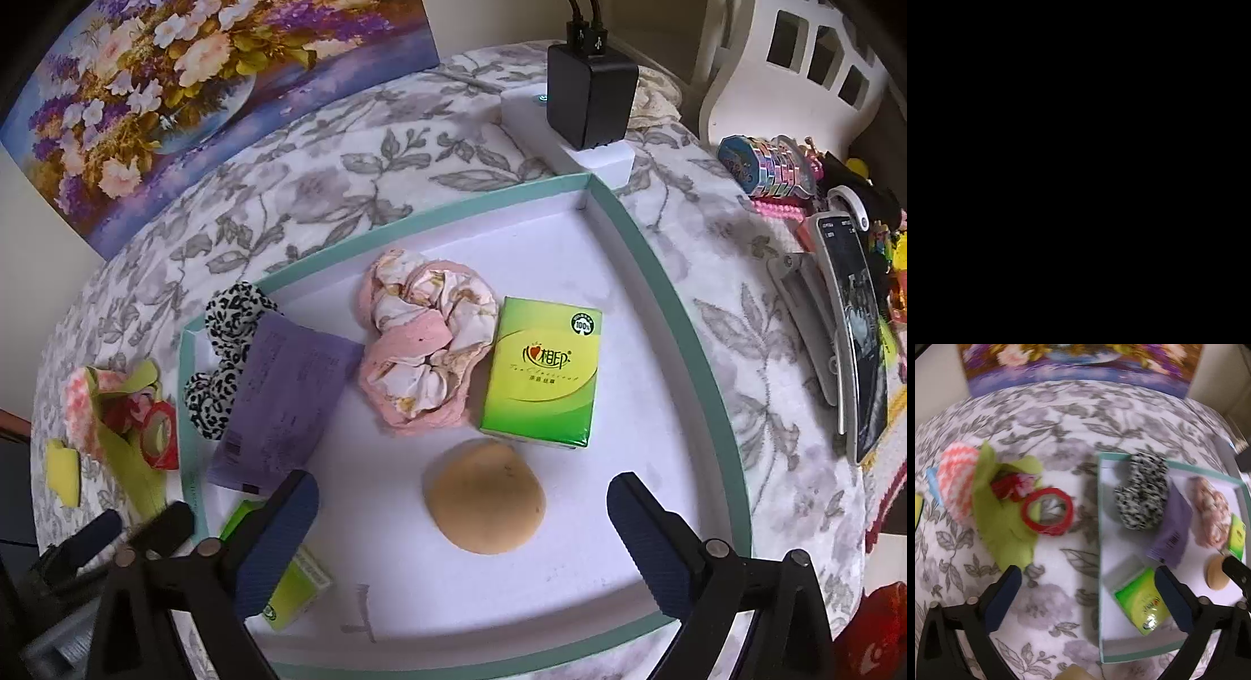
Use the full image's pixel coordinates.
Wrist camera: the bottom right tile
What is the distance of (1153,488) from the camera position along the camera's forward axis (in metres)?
0.160

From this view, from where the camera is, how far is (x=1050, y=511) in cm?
18.4

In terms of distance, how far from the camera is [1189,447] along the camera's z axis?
0.746 ft

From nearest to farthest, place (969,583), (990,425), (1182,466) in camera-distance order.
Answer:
(969,583)
(1182,466)
(990,425)

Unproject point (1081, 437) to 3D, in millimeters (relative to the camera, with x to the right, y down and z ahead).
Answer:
(-3, -112, 220)

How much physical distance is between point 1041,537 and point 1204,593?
230 mm

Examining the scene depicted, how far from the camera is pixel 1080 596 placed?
0.155 metres

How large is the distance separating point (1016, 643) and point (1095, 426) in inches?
12.87

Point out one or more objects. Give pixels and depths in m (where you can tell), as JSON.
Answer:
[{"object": "tan sponge", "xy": [1216, 574], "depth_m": 0.143}, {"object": "leopard scrunchie", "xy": [1142, 494], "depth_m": 0.156}, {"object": "pink scrunchie", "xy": [1209, 512], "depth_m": 0.162}, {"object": "lime green cloth", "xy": [1002, 525], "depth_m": 0.163}, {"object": "red tape ring", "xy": [1048, 512]}, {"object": "purple packet", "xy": [1173, 530], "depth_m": 0.131}]

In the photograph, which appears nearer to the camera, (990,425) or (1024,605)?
(1024,605)

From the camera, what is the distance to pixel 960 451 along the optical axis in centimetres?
15.8

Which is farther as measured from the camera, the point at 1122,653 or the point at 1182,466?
the point at 1182,466

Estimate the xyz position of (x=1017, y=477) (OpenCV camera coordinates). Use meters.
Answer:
(-0.075, -0.040, 0.168)

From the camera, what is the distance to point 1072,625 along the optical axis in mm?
144

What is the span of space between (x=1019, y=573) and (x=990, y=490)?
97 mm

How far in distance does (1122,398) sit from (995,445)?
0.258m

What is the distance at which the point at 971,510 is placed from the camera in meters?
0.155

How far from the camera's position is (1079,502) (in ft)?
0.617
